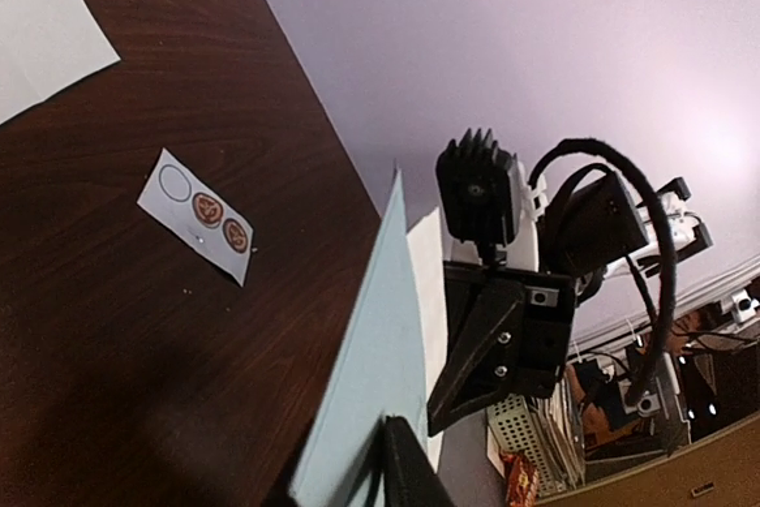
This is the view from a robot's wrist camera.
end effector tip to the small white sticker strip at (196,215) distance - 27.7 cm
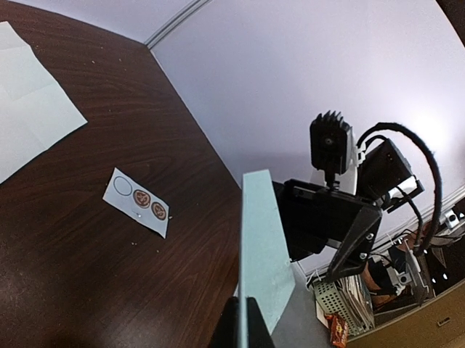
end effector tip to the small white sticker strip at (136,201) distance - 28.8 cm
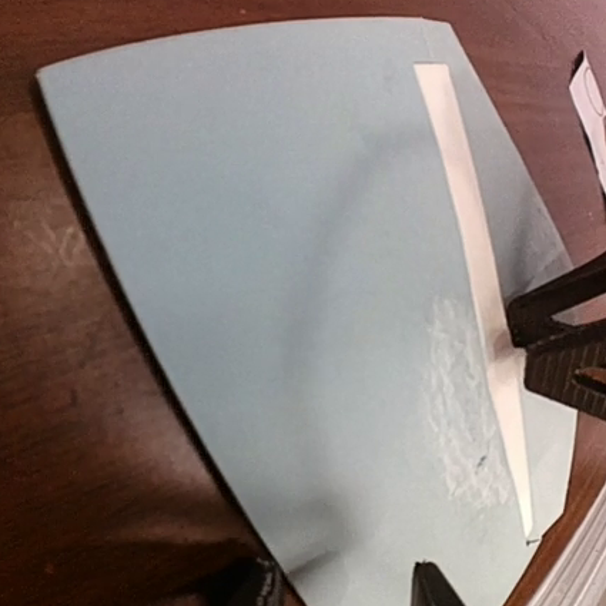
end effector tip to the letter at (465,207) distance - 11.0 cm
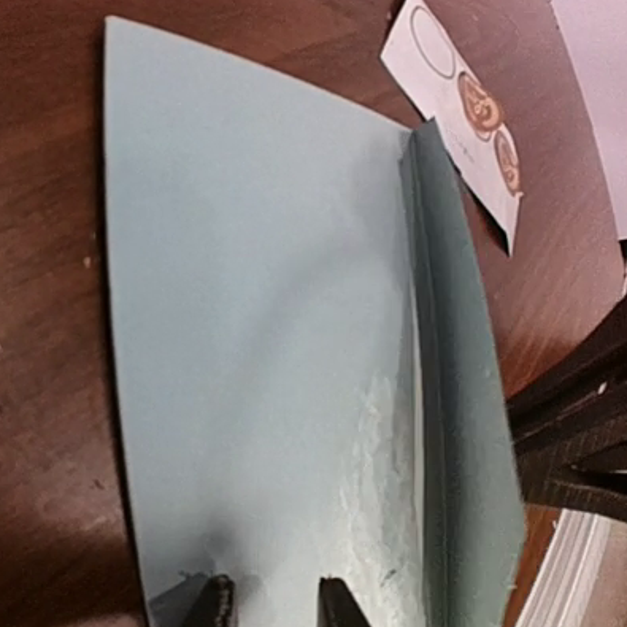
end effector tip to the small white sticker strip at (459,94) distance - 19.7 cm
